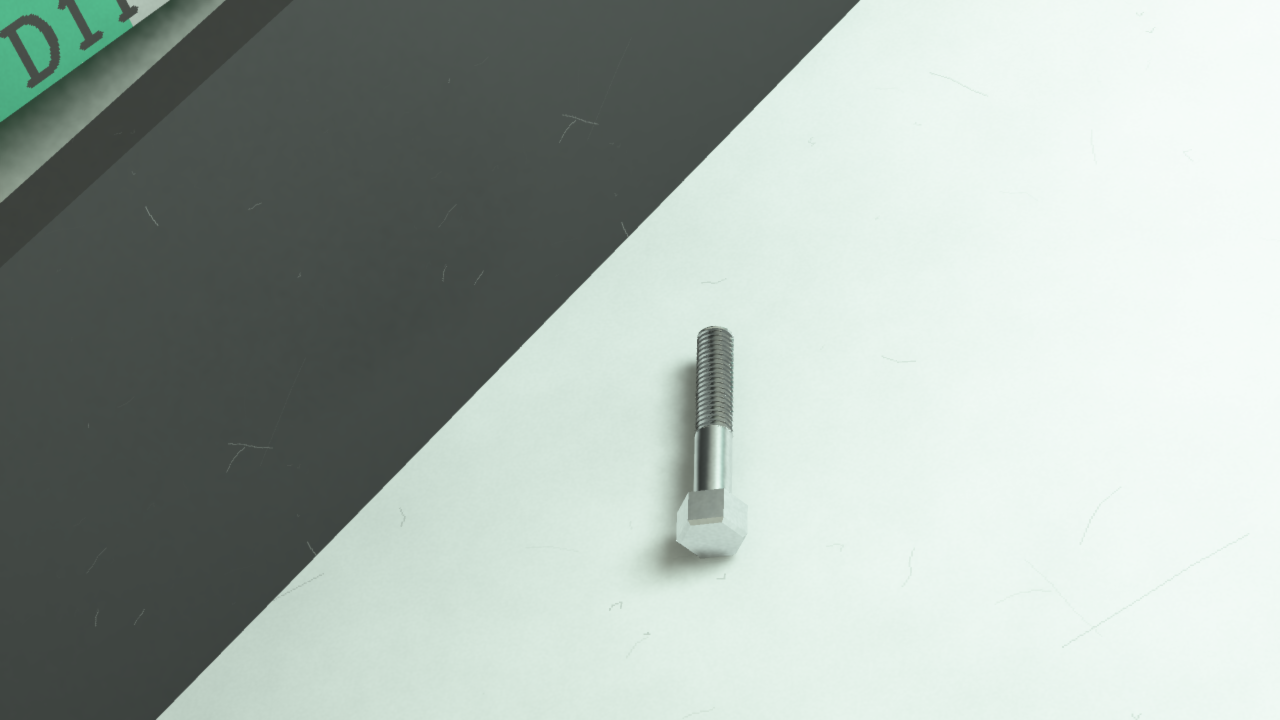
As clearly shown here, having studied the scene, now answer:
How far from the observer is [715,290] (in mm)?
671

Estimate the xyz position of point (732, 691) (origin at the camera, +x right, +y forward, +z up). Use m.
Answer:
(0.018, 0.602, -0.064)

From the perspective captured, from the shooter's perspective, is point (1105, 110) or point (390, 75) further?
point (1105, 110)

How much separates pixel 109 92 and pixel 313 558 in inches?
4.21

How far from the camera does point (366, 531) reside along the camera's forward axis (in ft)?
2.12

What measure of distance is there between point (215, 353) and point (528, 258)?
8.9 centimetres

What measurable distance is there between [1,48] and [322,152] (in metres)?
0.07

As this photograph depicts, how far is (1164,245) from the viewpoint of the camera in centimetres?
65.2

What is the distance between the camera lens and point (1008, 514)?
0.61m

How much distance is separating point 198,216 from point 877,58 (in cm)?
19.1

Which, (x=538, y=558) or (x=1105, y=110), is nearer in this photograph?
(x=538, y=558)

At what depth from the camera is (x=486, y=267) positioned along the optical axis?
2.138 feet

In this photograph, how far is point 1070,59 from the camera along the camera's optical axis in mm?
693

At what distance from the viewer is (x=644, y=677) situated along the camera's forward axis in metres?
0.61

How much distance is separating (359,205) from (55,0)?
7.2 cm

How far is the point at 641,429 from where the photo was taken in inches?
25.58

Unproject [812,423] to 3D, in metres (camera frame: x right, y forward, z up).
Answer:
(0.035, 0.641, -0.013)

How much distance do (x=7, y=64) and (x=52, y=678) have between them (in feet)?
0.39

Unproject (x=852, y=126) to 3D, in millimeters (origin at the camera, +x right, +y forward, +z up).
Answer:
(47, 694, 52)

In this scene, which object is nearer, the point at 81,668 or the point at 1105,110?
the point at 81,668

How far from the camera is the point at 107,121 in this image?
1.852 ft
